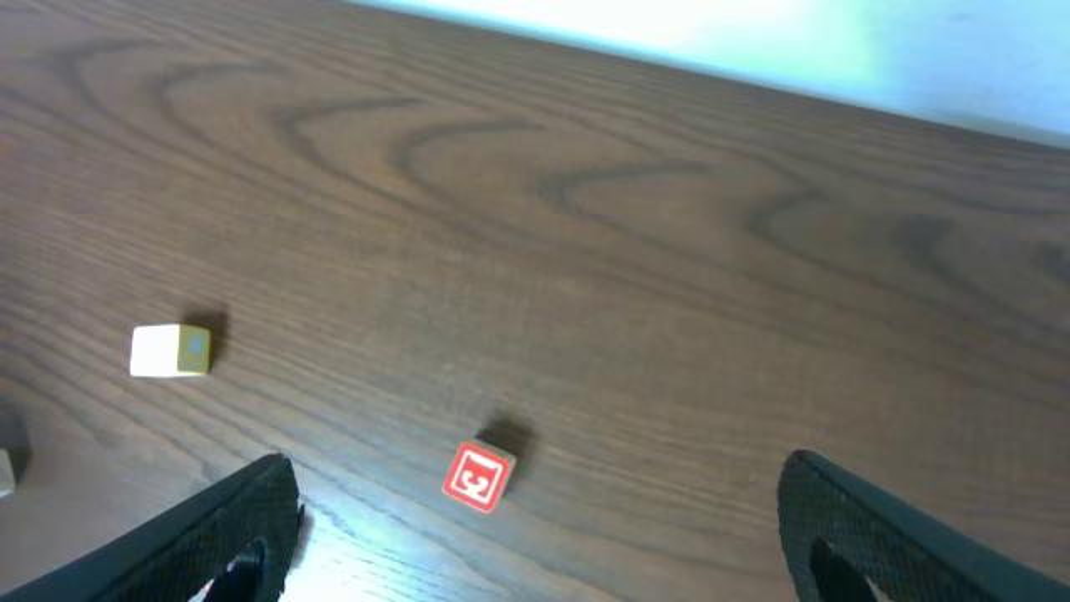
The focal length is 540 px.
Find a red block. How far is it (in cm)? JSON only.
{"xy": [477, 477], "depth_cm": 29.7}
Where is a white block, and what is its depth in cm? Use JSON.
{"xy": [171, 348], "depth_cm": 33.0}
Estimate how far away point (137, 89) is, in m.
0.405
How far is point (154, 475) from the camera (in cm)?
34.6
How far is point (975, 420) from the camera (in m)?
0.307
